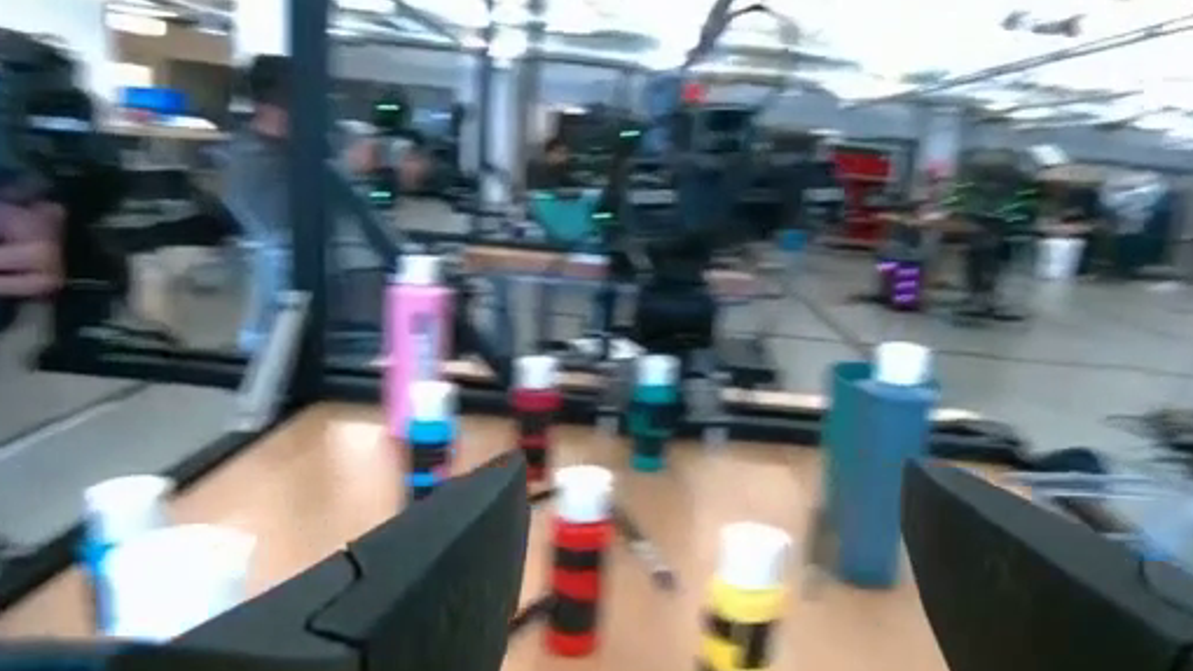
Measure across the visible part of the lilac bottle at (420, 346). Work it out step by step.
True size ~ 5.1 cm
Endpoints: (387, 346), (445, 346)
Size in the image = 445 - 387 = 58 px
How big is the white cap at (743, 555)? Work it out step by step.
True size ~ 3.1 cm
Endpoints: (719, 555), (787, 555)
Size in the image = 787 - 719 = 68 px
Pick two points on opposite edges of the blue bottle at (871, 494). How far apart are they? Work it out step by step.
True size ~ 16.2 cm
Endpoints: (861, 585), (889, 343)
Size in the image = sqrt((889 - 861)**2 + (585 - 343)**2) = 244 px
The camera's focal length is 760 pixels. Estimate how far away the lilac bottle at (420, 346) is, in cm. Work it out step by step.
Distance from the camera = focal length * true size / size in the image = 760 * 5.1 / 58 = 66.8 cm
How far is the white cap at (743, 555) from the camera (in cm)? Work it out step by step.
Distance from the camera = focal length * true size / size in the image = 760 * 3.1 / 68 = 34.6 cm
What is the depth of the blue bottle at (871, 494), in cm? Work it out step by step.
Distance from the camera = focal length * true size / size in the image = 760 * 16.2 / 244 = 50.5 cm
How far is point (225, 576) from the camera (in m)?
0.177
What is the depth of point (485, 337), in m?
0.755
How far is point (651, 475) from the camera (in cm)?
66.2
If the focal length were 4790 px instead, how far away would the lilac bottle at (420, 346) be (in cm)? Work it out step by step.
Distance from the camera = focal length * true size / size in the image = 4790 * 5.1 / 58 = 421.2 cm
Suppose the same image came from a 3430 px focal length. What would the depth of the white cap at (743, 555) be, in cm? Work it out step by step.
Distance from the camera = focal length * true size / size in the image = 3430 * 3.1 / 68 = 156.4 cm
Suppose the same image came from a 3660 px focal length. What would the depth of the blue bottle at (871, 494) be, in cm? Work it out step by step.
Distance from the camera = focal length * true size / size in the image = 3660 * 16.2 / 244 = 243.0 cm
